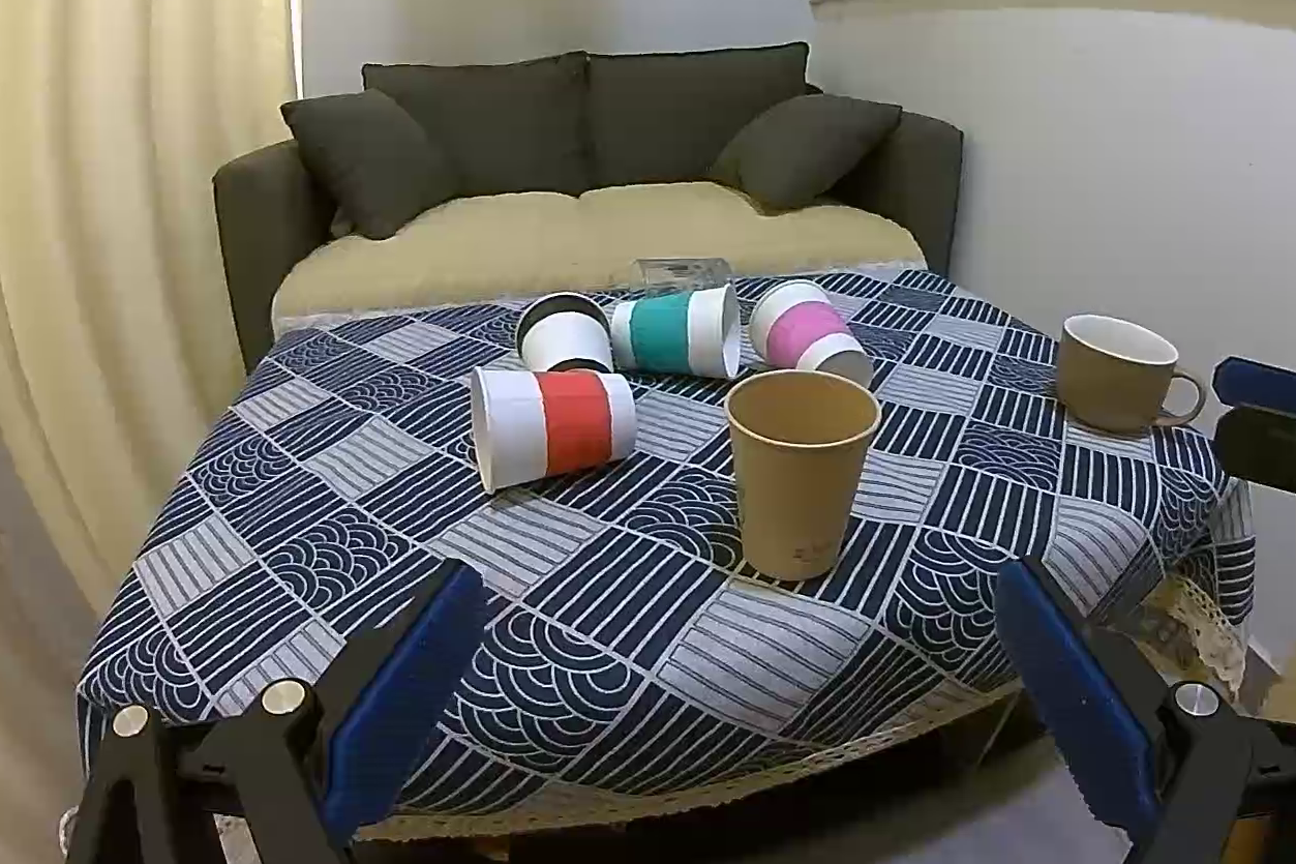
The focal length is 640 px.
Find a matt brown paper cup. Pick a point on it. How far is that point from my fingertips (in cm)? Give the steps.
Where the fingertips would meet: pixel (743, 553), depth ≈ 13.1 cm
Matt brown paper cup: pixel (799, 482), depth ≈ 27.1 cm
Ahead = object depth − fingertip depth = 27.1 − 13.1 = 14.0 cm
Right of the fingertips ≈ 2.4 cm
Down from the fingertips ≈ 0.6 cm
Total distance = √(ahead² + right² + down²) = √(14.0² + 2.4² + 0.6²) = 14.2 cm
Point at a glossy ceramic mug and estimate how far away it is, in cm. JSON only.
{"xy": [1118, 371], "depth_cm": 41.0}
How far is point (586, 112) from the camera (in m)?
1.367
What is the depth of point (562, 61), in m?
1.323
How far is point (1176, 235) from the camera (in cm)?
70.5
